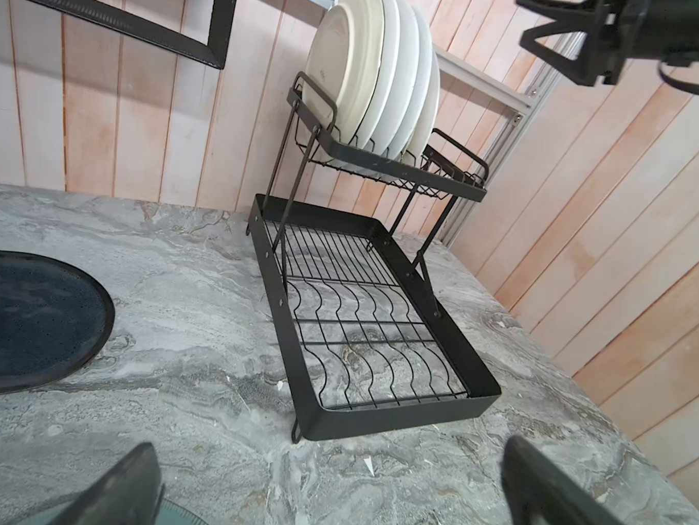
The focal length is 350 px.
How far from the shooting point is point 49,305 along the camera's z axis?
0.36m

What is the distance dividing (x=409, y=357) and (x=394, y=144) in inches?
12.15

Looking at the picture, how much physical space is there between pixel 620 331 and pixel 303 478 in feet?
2.33

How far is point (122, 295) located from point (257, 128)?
0.36 m

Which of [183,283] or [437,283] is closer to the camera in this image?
[183,283]

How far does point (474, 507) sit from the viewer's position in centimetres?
41.2

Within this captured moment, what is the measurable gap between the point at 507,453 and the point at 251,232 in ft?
1.94

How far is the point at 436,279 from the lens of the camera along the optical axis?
81.4cm

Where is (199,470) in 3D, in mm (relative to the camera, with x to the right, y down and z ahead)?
(-140, 180, 315)

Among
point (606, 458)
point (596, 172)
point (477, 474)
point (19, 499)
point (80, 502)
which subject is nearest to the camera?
point (80, 502)

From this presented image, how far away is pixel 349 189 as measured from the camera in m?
0.81

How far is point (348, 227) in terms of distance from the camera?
0.74 metres

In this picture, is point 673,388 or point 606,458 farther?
point 673,388

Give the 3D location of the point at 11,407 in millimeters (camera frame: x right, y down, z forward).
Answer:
(-300, 119, 288)

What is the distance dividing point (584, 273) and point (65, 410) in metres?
0.92

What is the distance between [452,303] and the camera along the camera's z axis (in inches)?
29.88

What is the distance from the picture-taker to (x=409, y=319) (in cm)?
61.0

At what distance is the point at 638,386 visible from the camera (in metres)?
0.71

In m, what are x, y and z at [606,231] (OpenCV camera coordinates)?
(0.538, -0.061, 0.762)

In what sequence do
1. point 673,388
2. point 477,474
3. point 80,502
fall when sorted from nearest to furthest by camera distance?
1. point 80,502
2. point 477,474
3. point 673,388

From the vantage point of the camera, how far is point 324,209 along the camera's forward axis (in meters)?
0.68

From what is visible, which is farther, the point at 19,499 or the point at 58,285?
the point at 58,285

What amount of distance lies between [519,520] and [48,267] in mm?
500
